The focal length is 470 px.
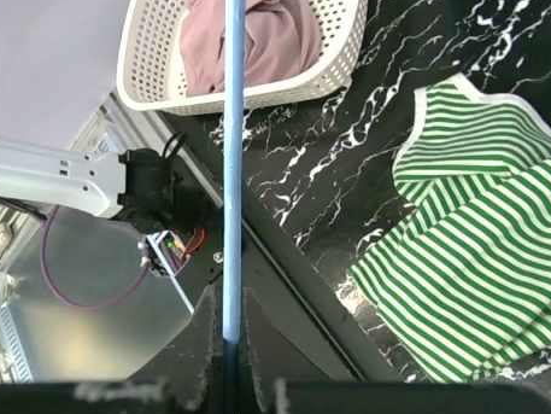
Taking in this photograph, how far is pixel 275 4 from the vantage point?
58.3cm

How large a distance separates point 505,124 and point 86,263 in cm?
61.7

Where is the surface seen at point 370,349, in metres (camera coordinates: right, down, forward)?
(0.098, 0.148, 0.490)

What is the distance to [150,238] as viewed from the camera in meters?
0.68

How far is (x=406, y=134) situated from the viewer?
0.52 meters

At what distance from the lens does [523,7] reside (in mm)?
493

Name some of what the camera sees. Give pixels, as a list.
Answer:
- hanger [233,120]

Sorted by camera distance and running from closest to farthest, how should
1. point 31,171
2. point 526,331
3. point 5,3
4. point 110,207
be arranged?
point 526,331 < point 31,171 < point 110,207 < point 5,3

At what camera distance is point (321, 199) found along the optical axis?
55.6 centimetres

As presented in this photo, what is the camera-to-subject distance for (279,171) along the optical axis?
59.4cm

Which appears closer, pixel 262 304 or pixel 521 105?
pixel 521 105

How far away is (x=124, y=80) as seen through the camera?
0.66m

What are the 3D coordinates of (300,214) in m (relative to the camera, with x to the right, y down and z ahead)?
(0.029, 0.009, 0.566)

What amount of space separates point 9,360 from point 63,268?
8.16 inches

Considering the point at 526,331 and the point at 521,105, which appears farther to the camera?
the point at 521,105

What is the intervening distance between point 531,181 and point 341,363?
0.25 m

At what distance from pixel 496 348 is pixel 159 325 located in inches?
16.76

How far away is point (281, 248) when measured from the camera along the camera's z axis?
570 mm
